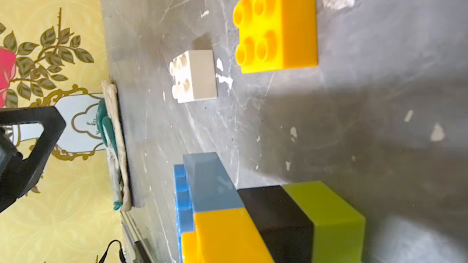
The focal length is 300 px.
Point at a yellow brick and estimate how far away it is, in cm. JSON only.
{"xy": [275, 15], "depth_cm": 12.0}
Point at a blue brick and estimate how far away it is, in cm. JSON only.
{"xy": [210, 183], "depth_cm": 12.3}
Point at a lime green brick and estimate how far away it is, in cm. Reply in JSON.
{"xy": [340, 224], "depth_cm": 10.5}
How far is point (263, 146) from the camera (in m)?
0.172
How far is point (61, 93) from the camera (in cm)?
68.1
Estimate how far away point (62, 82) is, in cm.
67.9
